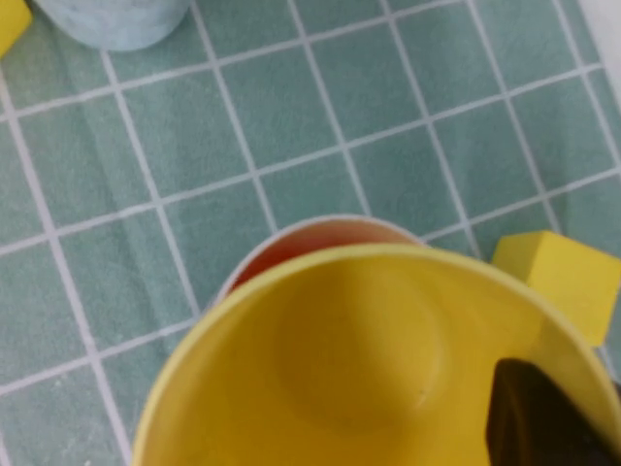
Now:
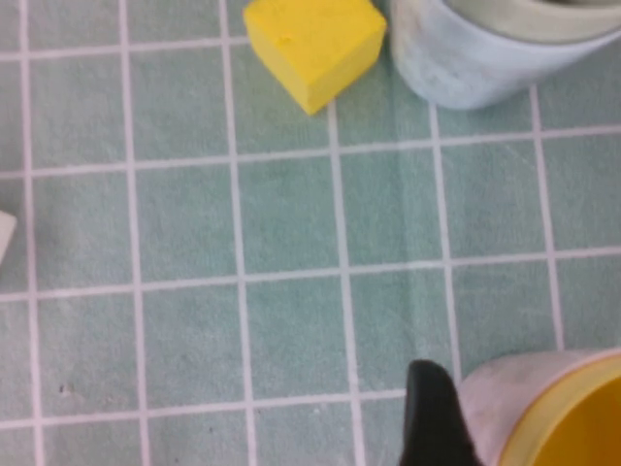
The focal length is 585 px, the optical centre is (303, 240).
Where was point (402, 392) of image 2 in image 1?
[142, 339]
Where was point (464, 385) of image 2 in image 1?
[196, 313]
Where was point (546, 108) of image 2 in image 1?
[217, 36]
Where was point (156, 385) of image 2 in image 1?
out of view
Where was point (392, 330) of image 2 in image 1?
[118, 281]
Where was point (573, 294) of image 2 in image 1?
[283, 204]
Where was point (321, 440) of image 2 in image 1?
[69, 409]
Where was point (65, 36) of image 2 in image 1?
out of view
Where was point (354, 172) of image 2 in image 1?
[38, 133]
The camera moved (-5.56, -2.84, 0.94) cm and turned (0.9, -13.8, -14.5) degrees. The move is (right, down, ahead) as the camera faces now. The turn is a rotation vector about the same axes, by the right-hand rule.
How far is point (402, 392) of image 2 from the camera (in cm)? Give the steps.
In image 1: (142, 339)
Lens distortion: small
Without the rotation = (142, 339) rotated by (-0.9, 13.8, 14.5) degrees = (265, 320)
Shift in x = 265 - 402 = -137 px
Pixels from centre = 265 - 303 = -38 px
Depth = (focal length * move right - pixels from centre * move ahead) / shift = (585 * (-5.56) - (-38) * 0.94) / (-137) = (-3252.6 - (-35.72)) / (-137) = -3216.88 / (-137) = 23.5 cm
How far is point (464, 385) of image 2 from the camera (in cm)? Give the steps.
In image 1: (196, 313)
Lens distortion: small
Without the rotation = (196, 313) rotated by (-0.9, 13.8, 14.5) degrees = (321, 310)
Shift in x = 321 - 464 = -143 px
Pixels from centre = 321 - 303 = 18 px
Depth = (focal length * move right - pixels from centre * move ahead) / shift = (585 * (-5.56) - 18 * 0.94) / (-143) = (-3252.6 - 16.92) / (-143) = -3269.52 / (-143) = 22.9 cm
